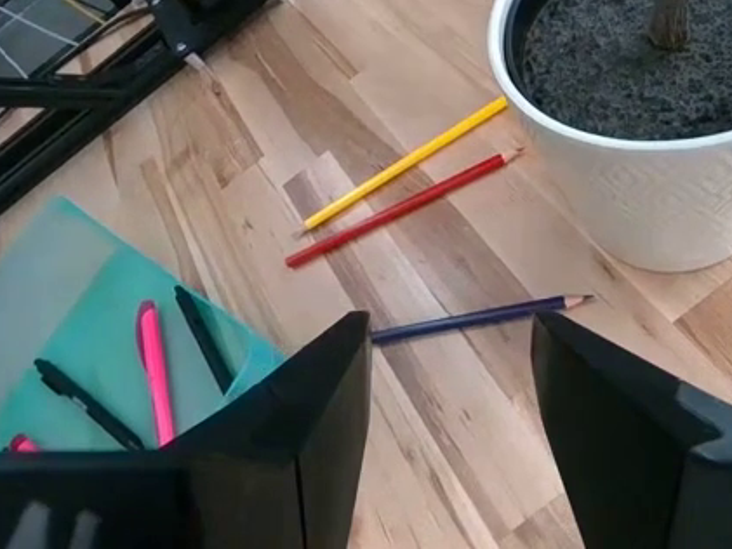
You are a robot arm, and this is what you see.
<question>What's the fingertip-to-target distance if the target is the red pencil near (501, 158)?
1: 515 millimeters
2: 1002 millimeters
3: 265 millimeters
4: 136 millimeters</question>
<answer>3: 265 millimeters</answer>
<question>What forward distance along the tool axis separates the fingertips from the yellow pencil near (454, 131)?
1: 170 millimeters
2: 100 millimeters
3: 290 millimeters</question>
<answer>3: 290 millimeters</answer>
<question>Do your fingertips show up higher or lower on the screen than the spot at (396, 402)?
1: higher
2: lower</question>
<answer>1: higher</answer>
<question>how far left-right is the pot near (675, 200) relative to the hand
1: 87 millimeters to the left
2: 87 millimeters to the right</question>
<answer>2: 87 millimeters to the right</answer>
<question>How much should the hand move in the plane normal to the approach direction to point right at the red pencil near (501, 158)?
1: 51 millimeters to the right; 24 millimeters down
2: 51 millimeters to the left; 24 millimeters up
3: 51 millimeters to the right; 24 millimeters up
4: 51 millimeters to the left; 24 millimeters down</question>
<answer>1: 51 millimeters to the right; 24 millimeters down</answer>
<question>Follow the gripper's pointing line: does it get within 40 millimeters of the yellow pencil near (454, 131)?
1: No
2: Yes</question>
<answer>2: Yes</answer>
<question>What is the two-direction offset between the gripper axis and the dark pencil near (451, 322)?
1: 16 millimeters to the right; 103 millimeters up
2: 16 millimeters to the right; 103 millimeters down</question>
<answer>2: 16 millimeters to the right; 103 millimeters down</answer>
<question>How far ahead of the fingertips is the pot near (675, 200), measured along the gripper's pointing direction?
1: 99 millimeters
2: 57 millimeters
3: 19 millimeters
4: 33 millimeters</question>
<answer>1: 99 millimeters</answer>
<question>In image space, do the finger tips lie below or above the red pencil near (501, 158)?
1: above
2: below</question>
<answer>2: below</answer>
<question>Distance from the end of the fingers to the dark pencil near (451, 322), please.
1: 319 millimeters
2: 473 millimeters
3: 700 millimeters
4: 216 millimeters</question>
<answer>4: 216 millimeters</answer>
